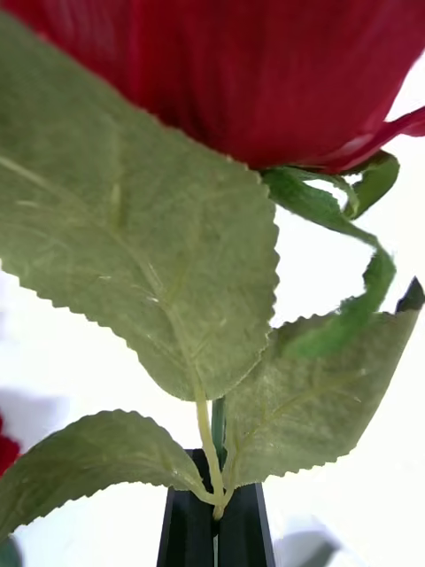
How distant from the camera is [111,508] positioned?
301mm

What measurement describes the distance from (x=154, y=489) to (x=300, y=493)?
0.13m

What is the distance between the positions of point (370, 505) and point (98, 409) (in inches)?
10.40

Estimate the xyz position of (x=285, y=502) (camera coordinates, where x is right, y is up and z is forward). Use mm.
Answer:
(71, -198, 313)

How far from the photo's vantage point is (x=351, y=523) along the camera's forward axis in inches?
12.63

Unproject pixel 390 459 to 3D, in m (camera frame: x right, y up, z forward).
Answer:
(0.164, -0.158, 0.310)

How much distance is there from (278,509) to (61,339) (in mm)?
245

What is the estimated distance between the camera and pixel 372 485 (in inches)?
12.48

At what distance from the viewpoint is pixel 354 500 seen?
318mm

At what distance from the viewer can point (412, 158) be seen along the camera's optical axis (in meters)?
0.27

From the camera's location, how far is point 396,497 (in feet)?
1.05

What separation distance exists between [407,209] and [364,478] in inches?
9.55

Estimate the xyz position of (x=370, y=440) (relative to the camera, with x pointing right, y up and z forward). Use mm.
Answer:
(147, -141, 311)

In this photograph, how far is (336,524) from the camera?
320mm

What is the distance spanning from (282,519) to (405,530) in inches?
4.74

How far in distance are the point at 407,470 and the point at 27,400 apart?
342mm

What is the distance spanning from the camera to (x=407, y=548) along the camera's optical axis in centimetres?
32.9

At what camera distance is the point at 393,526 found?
1.064ft
